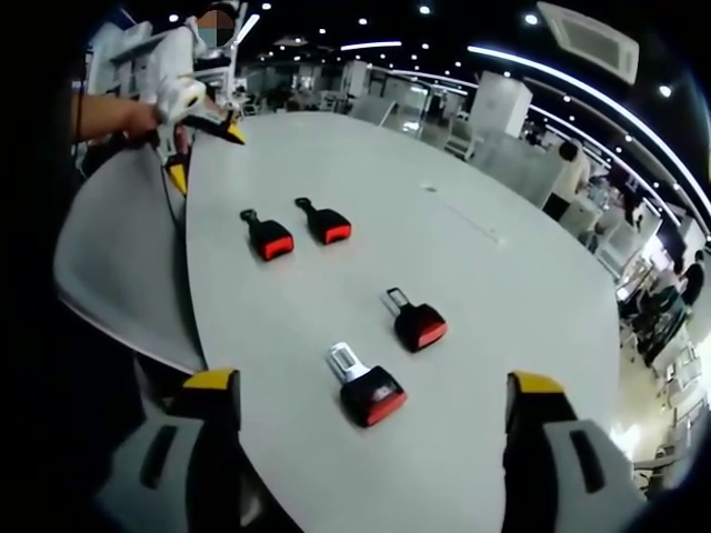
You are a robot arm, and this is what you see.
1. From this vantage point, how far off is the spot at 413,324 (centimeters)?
25.0 centimeters
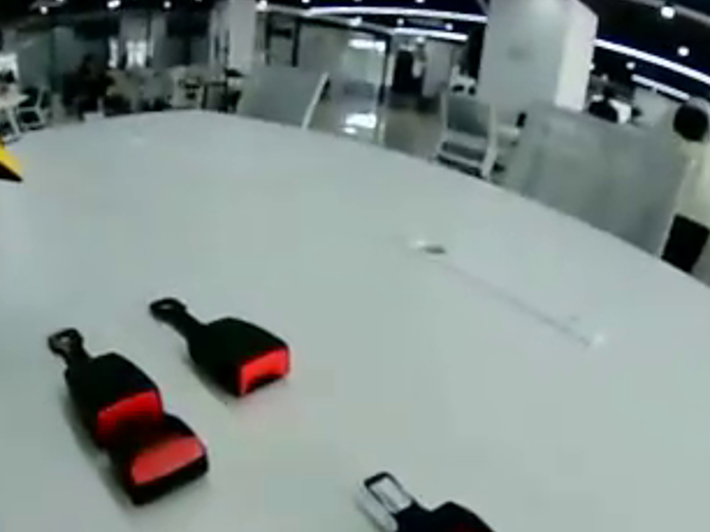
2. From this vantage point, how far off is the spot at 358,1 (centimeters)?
645.2 centimeters
